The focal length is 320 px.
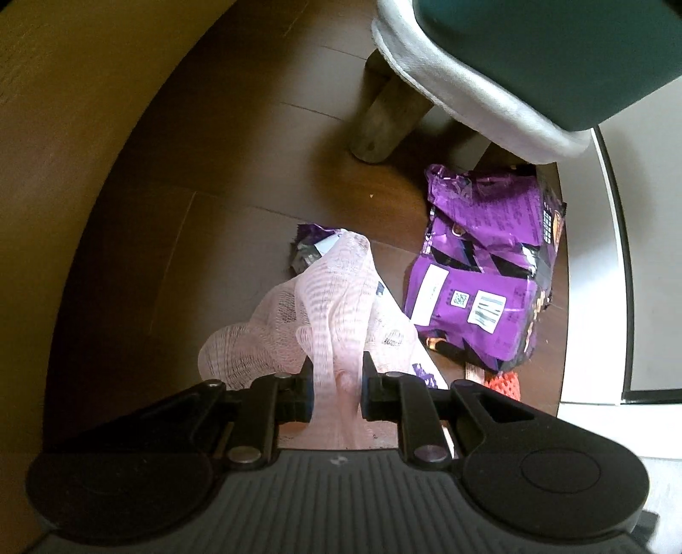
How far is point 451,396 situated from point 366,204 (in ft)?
0.825

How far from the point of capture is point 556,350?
355 millimetres

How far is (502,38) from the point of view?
0.457 feet

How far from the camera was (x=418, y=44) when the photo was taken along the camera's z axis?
0.173m

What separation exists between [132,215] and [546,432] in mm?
318

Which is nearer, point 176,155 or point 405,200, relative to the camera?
point 176,155

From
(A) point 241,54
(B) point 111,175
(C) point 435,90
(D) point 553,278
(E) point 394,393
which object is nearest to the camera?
(E) point 394,393

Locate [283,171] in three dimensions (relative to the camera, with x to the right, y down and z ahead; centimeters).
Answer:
(-5.1, -10.8, 29.6)

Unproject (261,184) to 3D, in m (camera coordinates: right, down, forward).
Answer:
(-0.070, -0.093, 0.287)

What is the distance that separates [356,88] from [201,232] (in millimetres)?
254

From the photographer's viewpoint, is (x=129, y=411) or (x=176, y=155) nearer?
(x=129, y=411)

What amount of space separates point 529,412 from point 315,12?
53.5 cm

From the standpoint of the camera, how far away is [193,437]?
0.063 meters

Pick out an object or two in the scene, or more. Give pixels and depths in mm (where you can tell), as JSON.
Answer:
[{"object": "wooden chair leg", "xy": [384, 124], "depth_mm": 277}, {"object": "pink mesh net", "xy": [324, 307]}, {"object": "purple chip bag", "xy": [482, 277], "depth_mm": 274}, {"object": "white snack packet", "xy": [392, 328]}, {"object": "grey seat cushion", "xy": [469, 85], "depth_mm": 177}]

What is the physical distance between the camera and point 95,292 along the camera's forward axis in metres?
0.225

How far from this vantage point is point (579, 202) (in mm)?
383

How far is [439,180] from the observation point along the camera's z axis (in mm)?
299

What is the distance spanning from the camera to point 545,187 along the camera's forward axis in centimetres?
28.8
